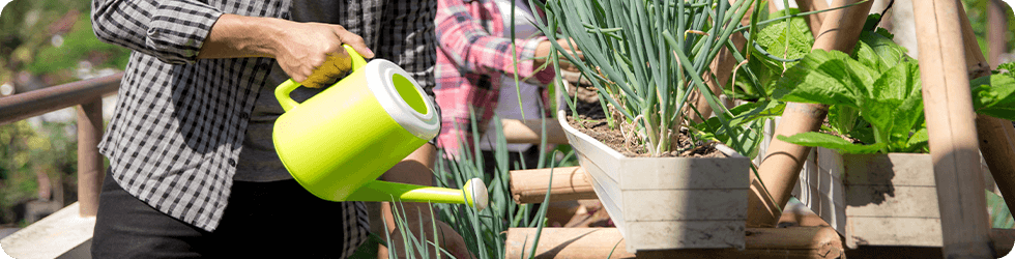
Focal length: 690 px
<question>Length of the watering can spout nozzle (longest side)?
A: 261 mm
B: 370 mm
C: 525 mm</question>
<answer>A</answer>
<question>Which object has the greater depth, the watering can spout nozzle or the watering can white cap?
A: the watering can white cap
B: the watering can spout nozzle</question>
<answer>B</answer>
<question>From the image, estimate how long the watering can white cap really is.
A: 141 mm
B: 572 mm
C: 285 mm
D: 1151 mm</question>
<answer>A</answer>
